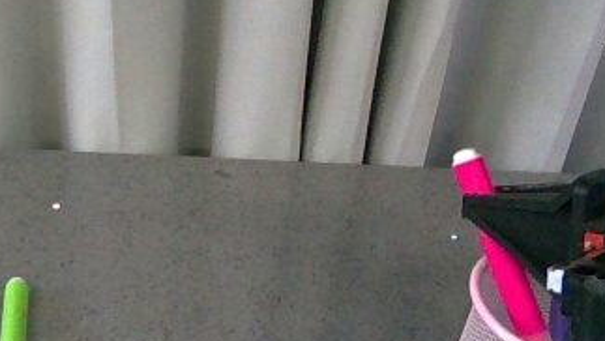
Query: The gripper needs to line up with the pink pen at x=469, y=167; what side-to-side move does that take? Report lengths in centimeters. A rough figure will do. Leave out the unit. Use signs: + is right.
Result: +12
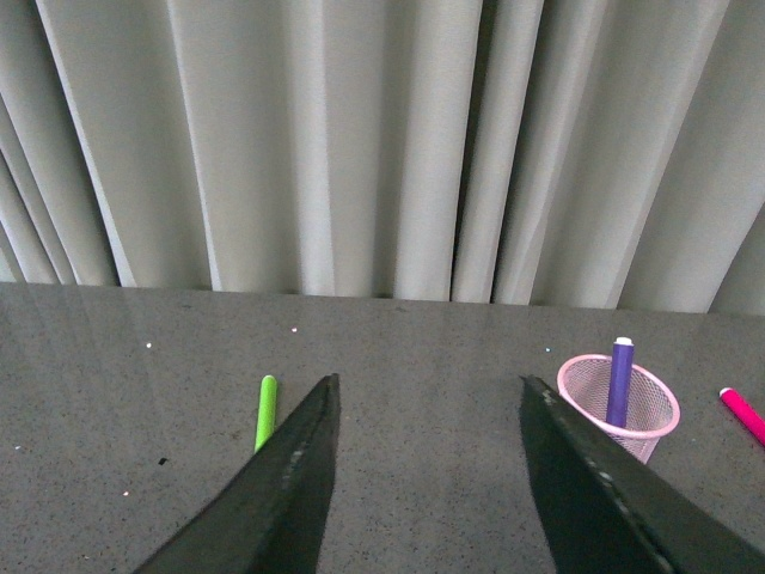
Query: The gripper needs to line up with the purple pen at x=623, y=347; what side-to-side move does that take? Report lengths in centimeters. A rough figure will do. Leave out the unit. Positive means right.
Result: +19
